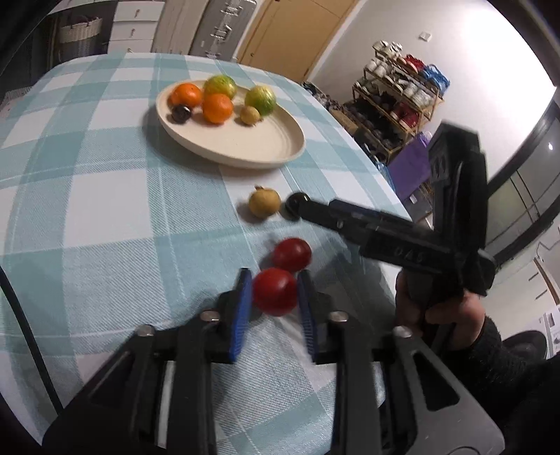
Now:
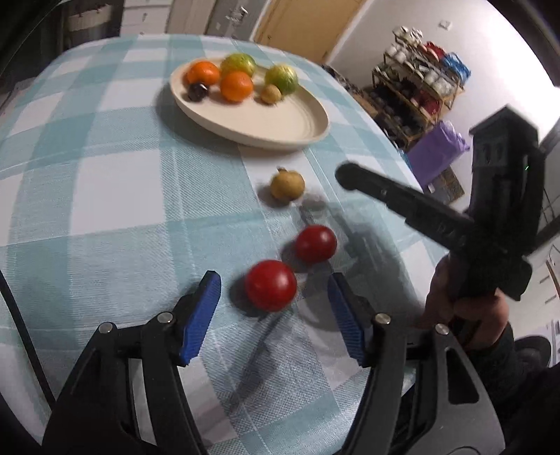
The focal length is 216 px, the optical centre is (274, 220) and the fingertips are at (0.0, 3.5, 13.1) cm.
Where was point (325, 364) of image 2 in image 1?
[306, 366]
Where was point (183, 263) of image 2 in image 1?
[170, 275]
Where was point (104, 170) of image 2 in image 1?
[95, 188]
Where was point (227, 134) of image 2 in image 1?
[208, 154]
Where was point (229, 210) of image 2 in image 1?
[210, 225]
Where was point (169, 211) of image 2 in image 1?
[155, 227]
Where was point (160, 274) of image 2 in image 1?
[149, 285]
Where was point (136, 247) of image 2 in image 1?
[126, 260]
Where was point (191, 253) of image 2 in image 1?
[176, 265]
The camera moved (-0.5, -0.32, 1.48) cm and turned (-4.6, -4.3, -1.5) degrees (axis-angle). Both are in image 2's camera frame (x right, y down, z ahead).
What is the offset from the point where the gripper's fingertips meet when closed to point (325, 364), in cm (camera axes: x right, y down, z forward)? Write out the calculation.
Match in image 1: (306, 366)
Lens distortion: large, but it has little effect on this depth
With the camera's turn undone = (306, 366) rotated by (4.6, 4.3, 1.5) degrees = (317, 345)
Parallax in y = 345 - 364 = -19 px
Pixels from centre = 345 - 220 = 125 px
Depth = (focal length × move down - pixels from centre × move ahead) / parallax = (216 × (-0.32) - 125 × 1.48) / (-19) = (-69.12 - 185) / (-19) = -254.12 / (-19) = 13.4 cm
Right of the camera ≈ 3.9 cm
Down from the camera ≈ 11.0 cm
From the fingertips = (right, down, depth) - fingertips = (3.9, 11.0, 13.4) - (0.0, 3.5, 13.1) = (3.9, 7.5, 0.3) cm
Between the fingers? no
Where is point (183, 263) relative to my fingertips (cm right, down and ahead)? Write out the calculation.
Match in image 1: (170, 275)
Lens distortion: too large to triangulate
Depth by eye ≈ 14.0 cm
Right of the camera ≈ -6.4 cm
Down from the camera ≈ 3.1 cm
From the fingertips = (right, down, depth) - fingertips = (-6.4, 3.1, 14.0) - (0.0, 3.5, 13.1) = (-6.4, -0.4, 0.9) cm
Between the fingers? no
